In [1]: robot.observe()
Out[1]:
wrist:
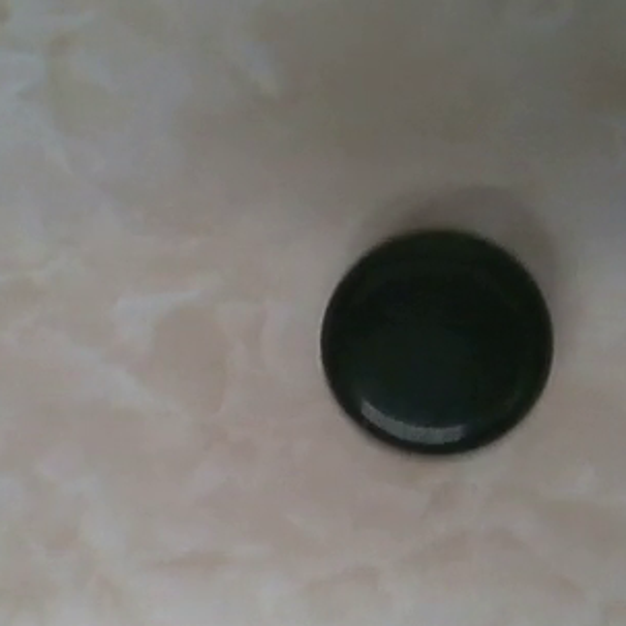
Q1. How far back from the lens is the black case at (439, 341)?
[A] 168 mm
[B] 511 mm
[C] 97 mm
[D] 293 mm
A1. [A]

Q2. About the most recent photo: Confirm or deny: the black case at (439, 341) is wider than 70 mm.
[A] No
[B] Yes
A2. [A]

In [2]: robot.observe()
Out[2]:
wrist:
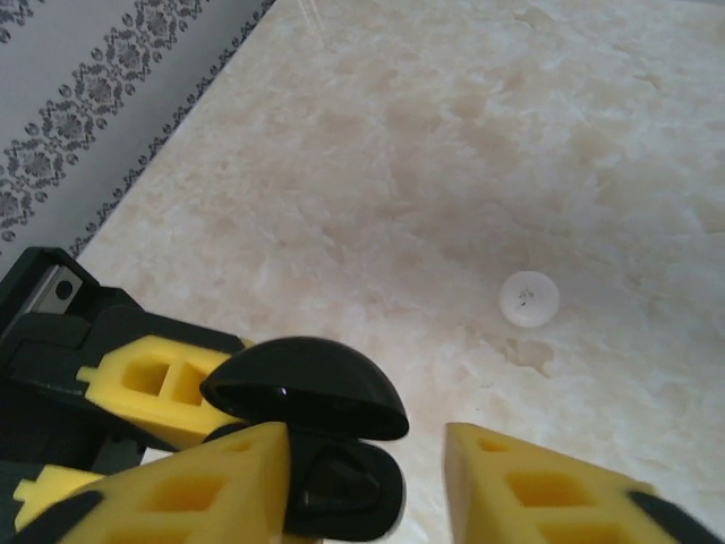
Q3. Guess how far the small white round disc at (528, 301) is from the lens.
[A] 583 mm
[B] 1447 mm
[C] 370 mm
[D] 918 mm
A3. [C]

